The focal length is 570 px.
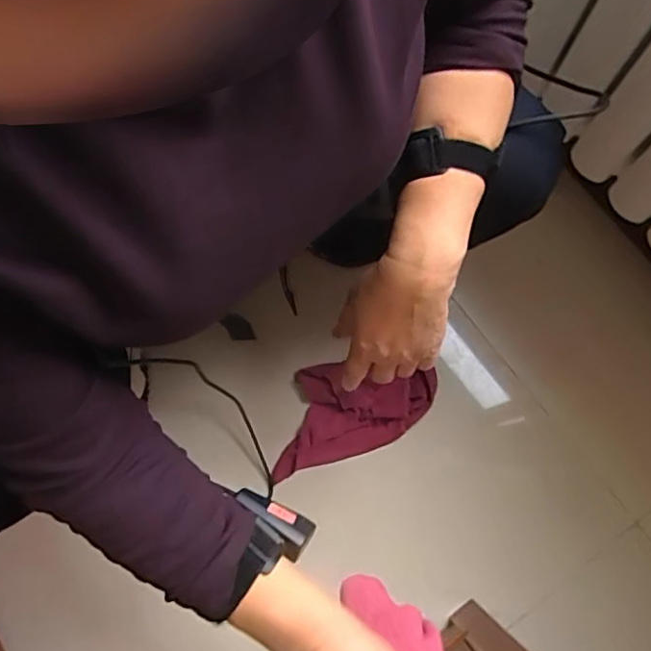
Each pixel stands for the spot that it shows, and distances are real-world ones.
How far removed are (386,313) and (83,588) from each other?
690mm

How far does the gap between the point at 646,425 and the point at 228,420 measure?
0.57m

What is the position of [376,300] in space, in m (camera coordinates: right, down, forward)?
(0.040, -0.019, 0.445)

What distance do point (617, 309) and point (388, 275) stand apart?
21.32 inches

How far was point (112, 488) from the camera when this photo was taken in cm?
35.7

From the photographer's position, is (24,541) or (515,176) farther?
(24,541)

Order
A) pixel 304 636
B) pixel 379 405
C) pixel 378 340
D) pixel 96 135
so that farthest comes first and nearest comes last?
pixel 379 405 → pixel 378 340 → pixel 304 636 → pixel 96 135

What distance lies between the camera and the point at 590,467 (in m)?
0.78

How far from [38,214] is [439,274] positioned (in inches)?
11.04

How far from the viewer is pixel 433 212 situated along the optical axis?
1.349 feet

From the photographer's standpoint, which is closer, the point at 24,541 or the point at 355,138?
the point at 355,138

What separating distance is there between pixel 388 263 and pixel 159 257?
19.8 cm

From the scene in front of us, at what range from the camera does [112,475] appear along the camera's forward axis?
0.36 meters

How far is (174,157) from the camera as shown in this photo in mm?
260

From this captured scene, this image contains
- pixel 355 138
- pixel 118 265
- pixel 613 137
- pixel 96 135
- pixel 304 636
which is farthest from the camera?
pixel 613 137

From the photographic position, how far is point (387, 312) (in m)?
0.45

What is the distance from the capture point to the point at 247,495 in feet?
1.52

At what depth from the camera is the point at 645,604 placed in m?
0.73

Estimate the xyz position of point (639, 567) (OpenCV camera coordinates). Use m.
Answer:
(0.410, 0.316, 0.740)

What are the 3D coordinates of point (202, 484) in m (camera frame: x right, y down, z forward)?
(-0.091, 0.118, 0.417)

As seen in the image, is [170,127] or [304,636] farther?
[304,636]

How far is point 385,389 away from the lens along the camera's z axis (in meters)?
0.76

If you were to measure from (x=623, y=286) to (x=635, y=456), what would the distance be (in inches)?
9.47
